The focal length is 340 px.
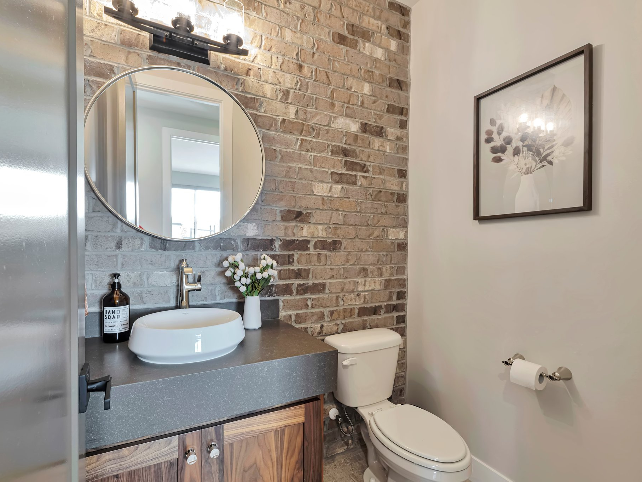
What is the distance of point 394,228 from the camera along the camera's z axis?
7.01ft

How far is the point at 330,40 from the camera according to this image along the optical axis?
1.87m

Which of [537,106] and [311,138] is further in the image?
[311,138]

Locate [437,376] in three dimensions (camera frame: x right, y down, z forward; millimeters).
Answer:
(676, 793, 1981)

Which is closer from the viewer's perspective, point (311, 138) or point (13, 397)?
point (13, 397)

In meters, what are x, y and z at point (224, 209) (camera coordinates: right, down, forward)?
(-0.46, -0.15, 1.58)

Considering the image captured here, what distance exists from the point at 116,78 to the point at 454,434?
2047 mm

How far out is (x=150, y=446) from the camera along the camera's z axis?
994mm

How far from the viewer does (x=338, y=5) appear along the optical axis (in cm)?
189

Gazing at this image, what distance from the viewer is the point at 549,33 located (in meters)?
1.47

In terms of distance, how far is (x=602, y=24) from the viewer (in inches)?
51.3

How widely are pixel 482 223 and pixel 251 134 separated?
1.25 metres

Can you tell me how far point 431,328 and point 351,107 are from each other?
1.38 m

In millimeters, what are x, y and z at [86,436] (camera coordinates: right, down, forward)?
(-613, 511, 869)

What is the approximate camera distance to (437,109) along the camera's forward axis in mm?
1991

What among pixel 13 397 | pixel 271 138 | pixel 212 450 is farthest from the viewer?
pixel 271 138

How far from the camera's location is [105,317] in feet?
4.16

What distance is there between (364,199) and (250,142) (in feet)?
2.46

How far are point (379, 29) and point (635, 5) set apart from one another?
121 cm

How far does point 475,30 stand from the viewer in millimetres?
1776

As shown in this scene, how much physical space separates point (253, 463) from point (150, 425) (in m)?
0.39

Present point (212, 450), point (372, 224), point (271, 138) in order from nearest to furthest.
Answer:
point (212, 450), point (271, 138), point (372, 224)

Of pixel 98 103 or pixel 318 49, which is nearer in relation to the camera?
pixel 98 103
